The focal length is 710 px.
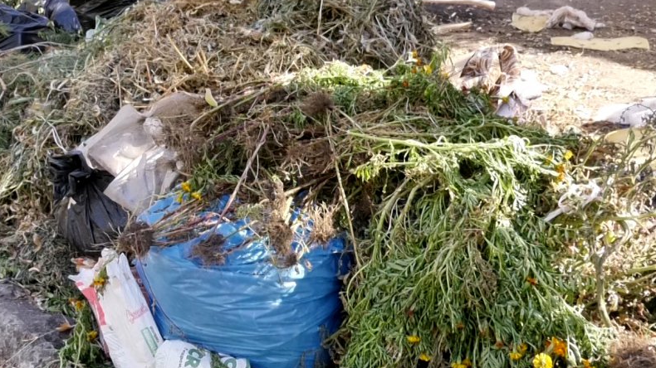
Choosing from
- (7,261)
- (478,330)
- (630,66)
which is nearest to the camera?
(478,330)

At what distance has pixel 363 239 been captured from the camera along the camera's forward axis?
7.79 feet

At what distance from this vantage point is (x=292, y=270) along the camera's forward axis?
228cm

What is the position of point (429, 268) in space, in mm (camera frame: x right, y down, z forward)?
(292, 246, 2065)

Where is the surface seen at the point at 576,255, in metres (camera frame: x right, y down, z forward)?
(0.75, 0.22, 2.18)

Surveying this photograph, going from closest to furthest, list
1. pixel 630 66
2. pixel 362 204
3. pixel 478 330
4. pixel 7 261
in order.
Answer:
pixel 478 330, pixel 362 204, pixel 7 261, pixel 630 66

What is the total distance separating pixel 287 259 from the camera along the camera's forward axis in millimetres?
2270

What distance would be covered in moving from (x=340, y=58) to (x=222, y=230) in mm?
1395

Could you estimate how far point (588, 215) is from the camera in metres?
2.16

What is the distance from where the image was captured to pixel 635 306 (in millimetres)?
2227

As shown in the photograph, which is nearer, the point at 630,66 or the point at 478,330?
the point at 478,330

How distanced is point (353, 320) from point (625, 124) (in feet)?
7.10

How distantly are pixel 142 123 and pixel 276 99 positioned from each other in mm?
610

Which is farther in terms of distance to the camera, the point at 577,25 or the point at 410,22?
the point at 577,25

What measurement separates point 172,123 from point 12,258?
1.11 meters

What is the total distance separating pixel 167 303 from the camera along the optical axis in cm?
236

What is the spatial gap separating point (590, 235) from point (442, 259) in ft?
1.50

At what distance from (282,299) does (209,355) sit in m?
0.31

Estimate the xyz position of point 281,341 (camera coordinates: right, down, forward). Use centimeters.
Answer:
(-15, 51, 228)

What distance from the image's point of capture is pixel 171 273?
2297 millimetres

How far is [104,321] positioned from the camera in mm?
2516

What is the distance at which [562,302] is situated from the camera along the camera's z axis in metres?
2.00

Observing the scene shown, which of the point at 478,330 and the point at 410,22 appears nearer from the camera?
the point at 478,330
